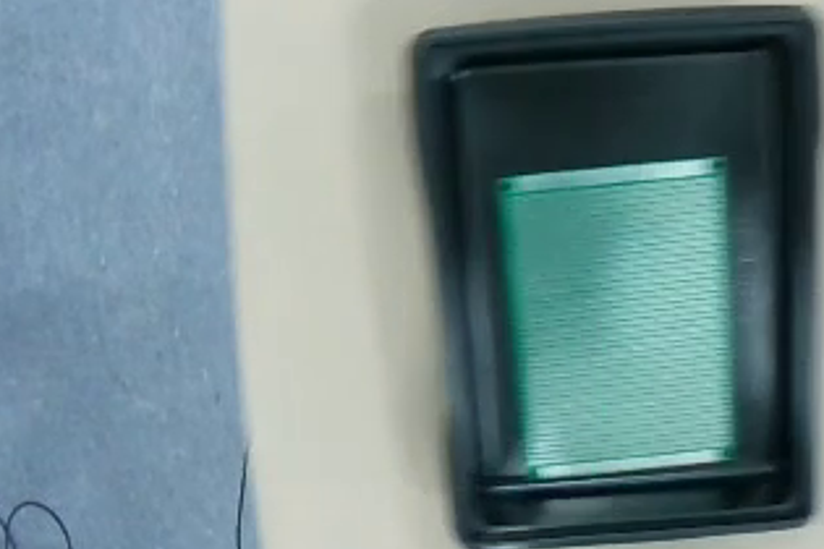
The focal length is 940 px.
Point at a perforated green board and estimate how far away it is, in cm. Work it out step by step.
Position in the image: (618, 252)
Opposite edges: (610, 169), (636, 469)
Size in the image = √((636 − 610)² + (469 − 169)²) = 301 px
Real size ≈ 11.7 cm
Distance = focal length × real size ÷ size in the image = 940 × 11.7 ÷ 301 = 36.5 cm
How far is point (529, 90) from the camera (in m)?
0.324
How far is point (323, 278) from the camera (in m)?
0.352
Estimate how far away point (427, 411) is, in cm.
36.5
